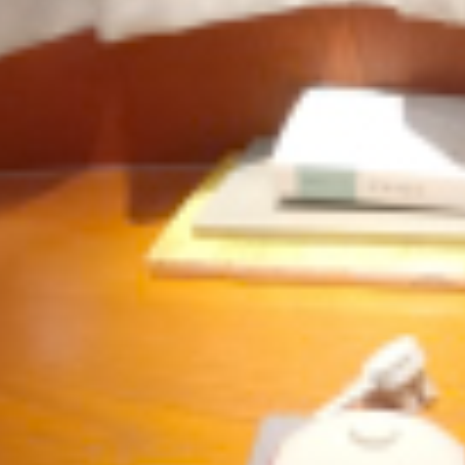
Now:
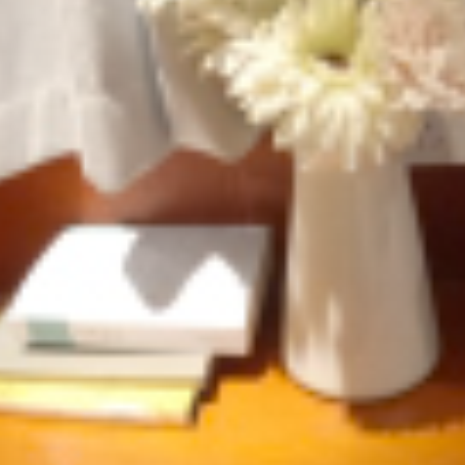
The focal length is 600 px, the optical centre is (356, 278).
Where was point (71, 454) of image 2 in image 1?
[372, 319]
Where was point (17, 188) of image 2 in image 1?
[243, 42]
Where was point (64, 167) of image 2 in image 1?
[312, 23]
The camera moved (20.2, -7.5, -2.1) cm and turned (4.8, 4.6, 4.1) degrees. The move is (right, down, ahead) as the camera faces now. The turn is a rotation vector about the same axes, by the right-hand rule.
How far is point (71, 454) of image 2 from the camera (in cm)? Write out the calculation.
In image 1: (372, 319)
Lens distortion: too large to triangulate
Depth by eye ≈ 41.0 cm
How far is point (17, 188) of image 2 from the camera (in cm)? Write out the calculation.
In image 1: (243, 42)
Lens distortion: too large to triangulate
Depth by eye ≈ 57.4 cm
